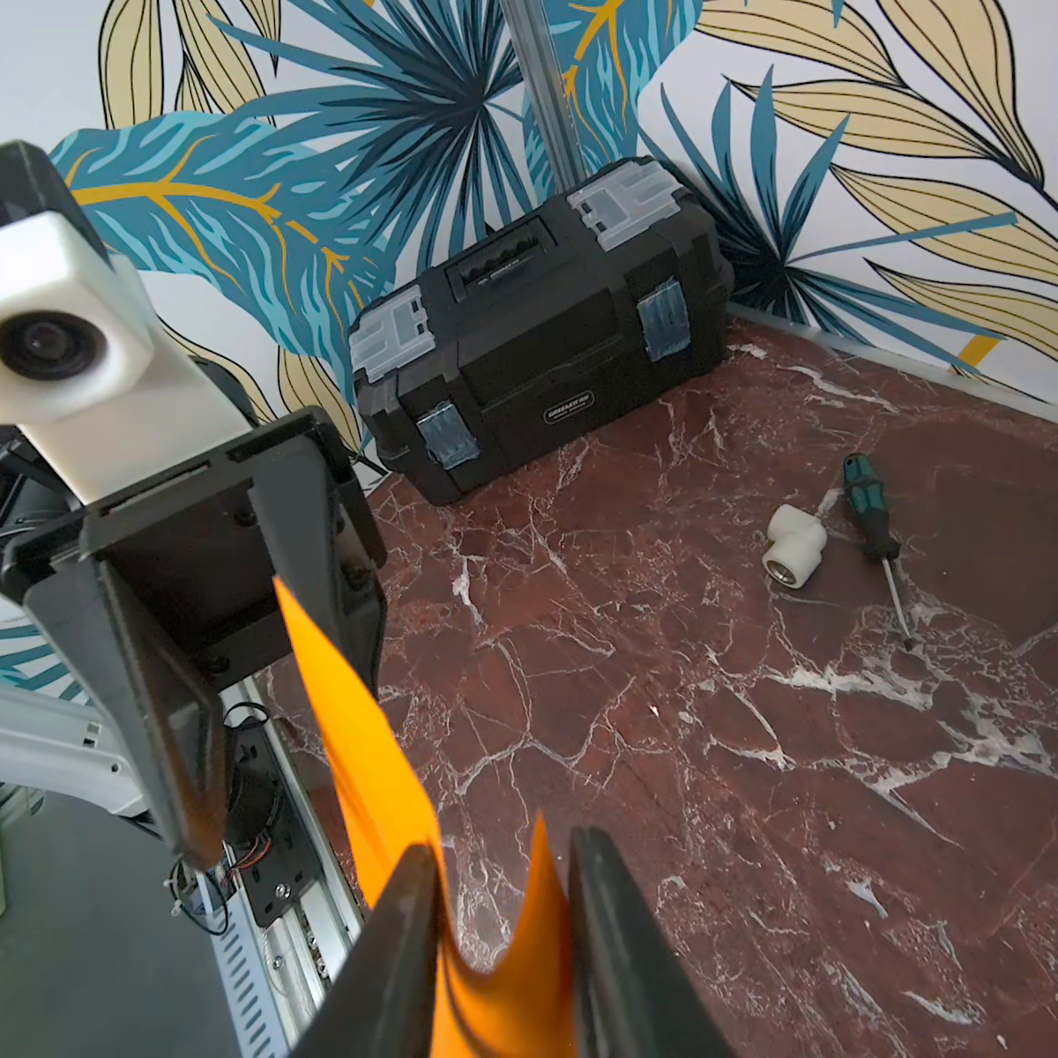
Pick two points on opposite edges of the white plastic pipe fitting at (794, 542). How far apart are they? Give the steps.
True size ~ 6.4 cm
Edge pixels: (781, 584), (805, 511)
Size in the image = sqrt((805 - 781)**2 + (584 - 511)**2) = 77 px
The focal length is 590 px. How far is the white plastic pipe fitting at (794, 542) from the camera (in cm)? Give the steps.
Distance from the camera = focal length * true size / size in the image = 590 * 6.4 / 77 = 49.0 cm
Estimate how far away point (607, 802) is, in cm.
49.3
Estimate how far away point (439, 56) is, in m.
0.680
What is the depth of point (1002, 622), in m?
0.454
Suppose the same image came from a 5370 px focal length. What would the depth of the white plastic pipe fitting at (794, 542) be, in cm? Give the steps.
Distance from the camera = focal length * true size / size in the image = 5370 * 6.4 / 77 = 446.3 cm
